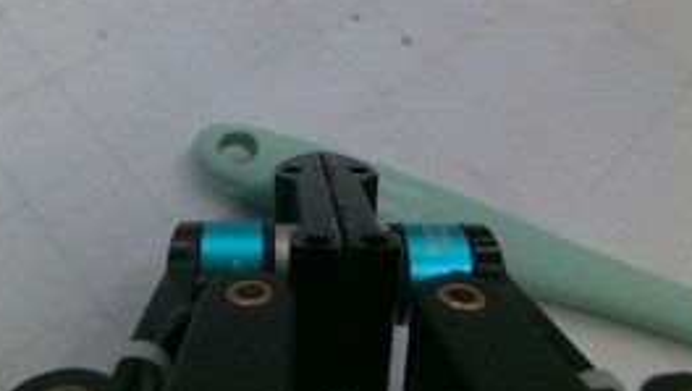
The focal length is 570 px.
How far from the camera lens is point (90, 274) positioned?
98 millimetres

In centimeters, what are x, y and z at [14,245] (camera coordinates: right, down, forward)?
(-6.0, 0.9, 9.6)

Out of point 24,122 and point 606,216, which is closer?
point 24,122

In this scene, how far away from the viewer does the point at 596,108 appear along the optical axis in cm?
15.3

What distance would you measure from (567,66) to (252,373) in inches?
5.23

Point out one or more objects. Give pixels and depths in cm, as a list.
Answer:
- spatula (549, 261): 10.6 cm

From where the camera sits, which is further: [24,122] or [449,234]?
[24,122]

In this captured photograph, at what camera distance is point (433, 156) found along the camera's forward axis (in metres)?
0.132

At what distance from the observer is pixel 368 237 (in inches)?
3.04

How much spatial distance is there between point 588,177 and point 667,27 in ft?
0.226

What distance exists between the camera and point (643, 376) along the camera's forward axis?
111 millimetres

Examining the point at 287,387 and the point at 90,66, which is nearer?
the point at 287,387

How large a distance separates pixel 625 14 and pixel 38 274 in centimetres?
17.1

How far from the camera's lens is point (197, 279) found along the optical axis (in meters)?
0.079

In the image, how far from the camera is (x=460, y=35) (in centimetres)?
15.4

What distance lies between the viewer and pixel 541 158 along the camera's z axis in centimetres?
14.0

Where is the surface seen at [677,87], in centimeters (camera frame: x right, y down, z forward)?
(8.8, -2.9, 16.5)

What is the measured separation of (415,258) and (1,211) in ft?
0.250
